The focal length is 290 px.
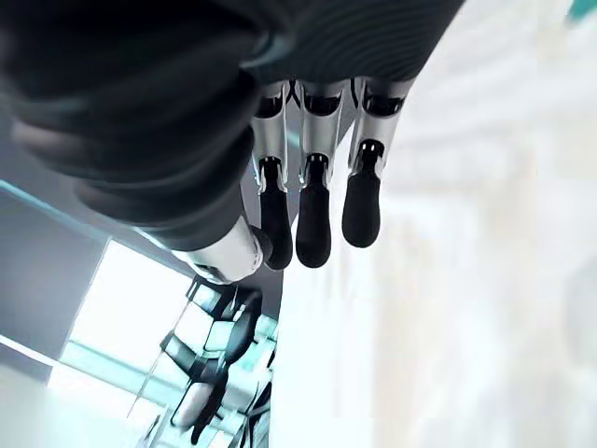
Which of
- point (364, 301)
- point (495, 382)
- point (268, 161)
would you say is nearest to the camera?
point (268, 161)

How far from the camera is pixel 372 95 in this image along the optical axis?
0.404ft

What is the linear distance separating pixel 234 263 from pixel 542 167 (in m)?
0.249

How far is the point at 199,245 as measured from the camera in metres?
0.093

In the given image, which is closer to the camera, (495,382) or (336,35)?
(336,35)

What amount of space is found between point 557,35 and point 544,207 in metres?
0.161

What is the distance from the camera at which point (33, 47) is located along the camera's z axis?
0.142ft

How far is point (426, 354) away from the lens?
0.871 feet

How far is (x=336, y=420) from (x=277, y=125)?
0.364m

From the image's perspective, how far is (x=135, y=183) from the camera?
2.46 inches

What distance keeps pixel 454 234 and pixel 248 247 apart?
240 millimetres

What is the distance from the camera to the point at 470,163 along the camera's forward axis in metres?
0.290

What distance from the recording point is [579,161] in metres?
0.198

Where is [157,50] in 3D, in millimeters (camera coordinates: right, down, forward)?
(-20, -29, 46)

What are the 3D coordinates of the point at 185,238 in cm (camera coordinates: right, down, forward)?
(-2.9, 0.0, 8.7)

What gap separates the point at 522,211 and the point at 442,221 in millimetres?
77

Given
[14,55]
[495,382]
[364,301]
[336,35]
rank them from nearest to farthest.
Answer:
[14,55]
[336,35]
[495,382]
[364,301]

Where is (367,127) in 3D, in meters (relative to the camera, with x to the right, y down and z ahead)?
(0.038, -0.050, 0.133)

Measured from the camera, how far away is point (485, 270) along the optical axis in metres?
0.238

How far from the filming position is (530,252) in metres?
0.210

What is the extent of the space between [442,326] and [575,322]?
0.097 metres

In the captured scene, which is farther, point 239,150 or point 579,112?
point 579,112
